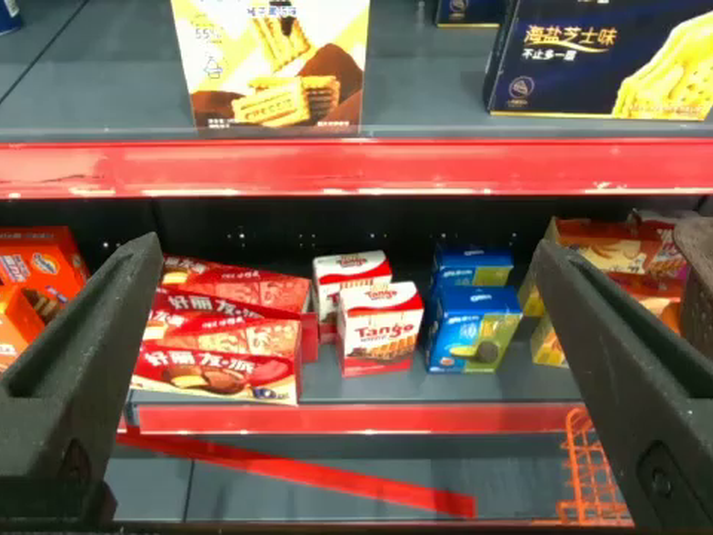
Question: Does the spot at pixel (646,149) or the spot at pixel (476,327) sit farther from the camera?
Answer: the spot at pixel (476,327)

Question: Taking the spot at pixel (290,48) as the closer one, how much farther is the spot at pixel (672,103)?
Answer: approximately 8.4 cm

Question: In the actual world, the spot at pixel (290,48) is how far from the spot at pixel (476,327)?
Answer: approximately 36.6 cm

Question: Which is closest to the camera between the spot at pixel (104,361) and the spot at pixel (536,156)?
Answer: the spot at pixel (104,361)

Question: If you measured straight from the spot at pixel (536,156) to the spot at pixel (672,103) with a ruler, what would you get?
Answer: approximately 11.0 cm

Question: distance from camera to the spot at pixel (685,67)?
Answer: approximately 36.7 cm

Question: Between the spot at pixel (685,67) and the spot at pixel (104,361), how far is it?
Answer: approximately 43.2 cm

